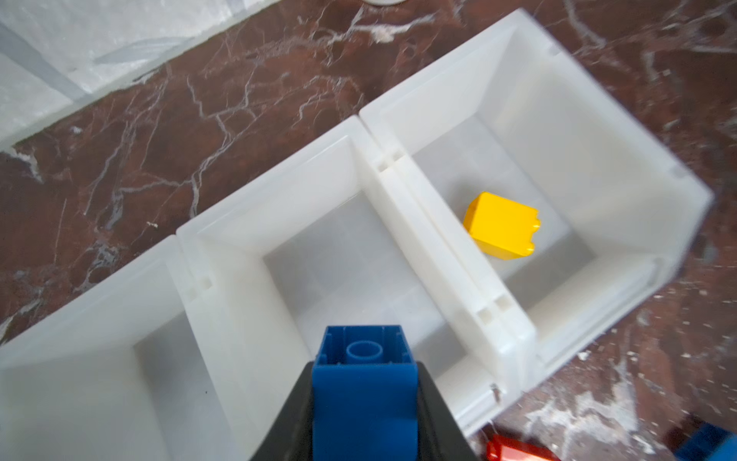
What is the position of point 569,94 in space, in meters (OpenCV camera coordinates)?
(0.119, -0.074, 0.151)

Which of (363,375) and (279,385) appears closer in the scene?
(363,375)

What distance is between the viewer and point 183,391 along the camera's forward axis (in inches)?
7.80

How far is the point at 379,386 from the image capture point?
0.258ft

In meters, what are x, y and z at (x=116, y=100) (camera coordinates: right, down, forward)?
(-0.263, -0.127, 0.270)

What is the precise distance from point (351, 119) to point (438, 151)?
102 mm

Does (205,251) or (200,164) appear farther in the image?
(200,164)

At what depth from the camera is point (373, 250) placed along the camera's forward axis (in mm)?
210

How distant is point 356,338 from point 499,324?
0.069 meters

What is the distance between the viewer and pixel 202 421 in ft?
0.631

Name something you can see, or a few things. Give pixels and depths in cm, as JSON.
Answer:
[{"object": "blue brick", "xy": [364, 403], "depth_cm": 7.8}]

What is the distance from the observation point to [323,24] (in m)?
0.271

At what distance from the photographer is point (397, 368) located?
0.080m

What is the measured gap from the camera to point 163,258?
5.60 inches

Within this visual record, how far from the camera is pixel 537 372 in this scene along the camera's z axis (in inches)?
5.74

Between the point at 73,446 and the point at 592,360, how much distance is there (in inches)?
13.00

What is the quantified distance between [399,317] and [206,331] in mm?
126

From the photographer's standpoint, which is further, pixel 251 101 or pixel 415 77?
pixel 251 101
